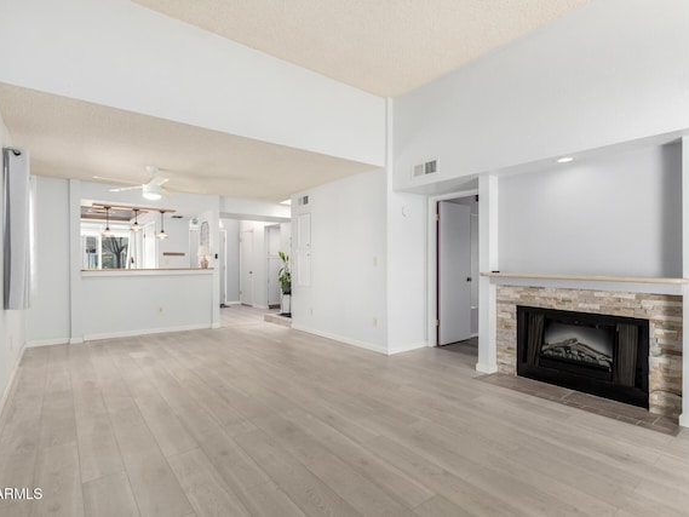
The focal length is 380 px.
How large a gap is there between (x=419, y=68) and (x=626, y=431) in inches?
155

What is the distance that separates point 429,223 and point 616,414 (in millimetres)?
3211

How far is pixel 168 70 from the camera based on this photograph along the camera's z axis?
134 inches

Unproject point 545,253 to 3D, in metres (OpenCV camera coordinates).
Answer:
(2.11, -0.05, 3.95)

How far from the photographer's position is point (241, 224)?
11.1 meters

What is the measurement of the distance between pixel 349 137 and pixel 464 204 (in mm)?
2273

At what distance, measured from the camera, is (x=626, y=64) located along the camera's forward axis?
9.92 feet

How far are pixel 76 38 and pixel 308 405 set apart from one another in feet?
11.6

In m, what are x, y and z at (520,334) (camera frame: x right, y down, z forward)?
(1.90, 0.83, 4.07)

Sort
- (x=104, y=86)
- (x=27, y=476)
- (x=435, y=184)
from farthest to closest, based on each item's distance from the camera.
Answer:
(x=435, y=184), (x=104, y=86), (x=27, y=476)

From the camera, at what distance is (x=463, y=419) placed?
2.94m

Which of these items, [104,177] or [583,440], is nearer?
[583,440]

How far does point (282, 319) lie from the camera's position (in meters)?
7.32

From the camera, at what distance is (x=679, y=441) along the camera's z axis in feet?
8.54

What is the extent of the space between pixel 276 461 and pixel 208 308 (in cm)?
519

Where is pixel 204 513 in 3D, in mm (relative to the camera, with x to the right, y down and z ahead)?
(-686, 1249, 1836)

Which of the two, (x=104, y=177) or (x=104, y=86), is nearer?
(x=104, y=86)

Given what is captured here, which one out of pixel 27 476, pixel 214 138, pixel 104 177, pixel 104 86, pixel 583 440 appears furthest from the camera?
pixel 104 177

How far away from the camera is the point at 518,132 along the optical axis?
3717 mm

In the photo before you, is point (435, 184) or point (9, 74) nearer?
point (9, 74)

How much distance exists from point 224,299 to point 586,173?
9.43 metres

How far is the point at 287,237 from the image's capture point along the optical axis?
9365mm

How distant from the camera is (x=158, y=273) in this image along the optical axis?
6507 mm
